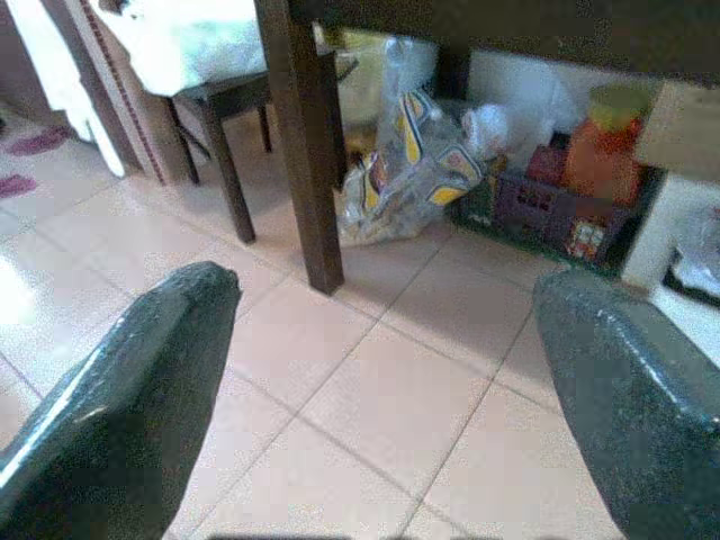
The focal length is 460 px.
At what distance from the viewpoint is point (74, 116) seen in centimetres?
139.9

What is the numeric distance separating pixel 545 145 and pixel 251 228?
0.786 metres

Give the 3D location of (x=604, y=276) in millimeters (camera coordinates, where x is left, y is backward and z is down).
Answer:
(-566, -1058, 29)

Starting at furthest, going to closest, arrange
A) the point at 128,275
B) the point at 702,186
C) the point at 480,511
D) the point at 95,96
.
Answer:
the point at 95,96
the point at 128,275
the point at 702,186
the point at 480,511

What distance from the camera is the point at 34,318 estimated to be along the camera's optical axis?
1.091 meters

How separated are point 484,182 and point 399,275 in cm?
31.0

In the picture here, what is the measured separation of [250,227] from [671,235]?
97.3 cm

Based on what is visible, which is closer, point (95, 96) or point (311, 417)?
point (311, 417)

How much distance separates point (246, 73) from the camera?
3.394 ft

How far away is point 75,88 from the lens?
1347mm

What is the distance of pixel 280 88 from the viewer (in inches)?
29.87

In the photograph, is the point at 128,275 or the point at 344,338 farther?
the point at 128,275

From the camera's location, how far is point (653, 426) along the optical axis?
63 millimetres

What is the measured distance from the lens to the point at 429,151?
1027mm

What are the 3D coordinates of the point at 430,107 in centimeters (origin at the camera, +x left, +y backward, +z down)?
(-16.0, -104.4, -35.6)

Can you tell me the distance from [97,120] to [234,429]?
3.628 ft

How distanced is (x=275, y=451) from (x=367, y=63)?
99.1cm

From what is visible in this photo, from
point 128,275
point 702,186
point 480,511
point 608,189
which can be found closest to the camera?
point 480,511

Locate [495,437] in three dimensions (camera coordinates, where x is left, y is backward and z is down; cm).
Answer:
(-24.2, -81.8, 31.1)

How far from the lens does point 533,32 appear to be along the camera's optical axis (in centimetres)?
47.8

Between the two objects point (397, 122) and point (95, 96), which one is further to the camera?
point (95, 96)

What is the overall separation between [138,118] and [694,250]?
4.586 ft

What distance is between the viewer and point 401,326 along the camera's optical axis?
3.287 feet
